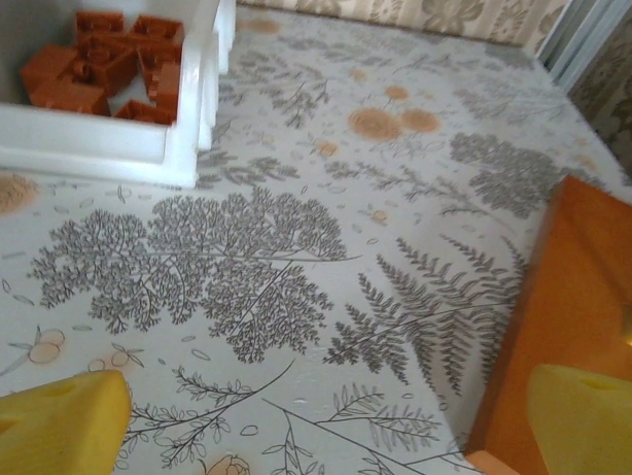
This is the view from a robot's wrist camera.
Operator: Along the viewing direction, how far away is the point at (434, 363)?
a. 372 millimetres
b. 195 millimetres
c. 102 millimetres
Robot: b.
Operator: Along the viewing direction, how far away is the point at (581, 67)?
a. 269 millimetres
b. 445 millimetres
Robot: b.
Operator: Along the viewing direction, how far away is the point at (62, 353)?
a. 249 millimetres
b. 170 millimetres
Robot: b.
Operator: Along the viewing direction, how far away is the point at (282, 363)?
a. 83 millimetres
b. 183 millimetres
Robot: b.
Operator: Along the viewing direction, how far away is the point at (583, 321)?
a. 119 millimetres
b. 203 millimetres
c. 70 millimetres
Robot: b.
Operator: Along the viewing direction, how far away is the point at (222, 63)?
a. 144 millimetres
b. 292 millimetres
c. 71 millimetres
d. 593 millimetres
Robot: b.
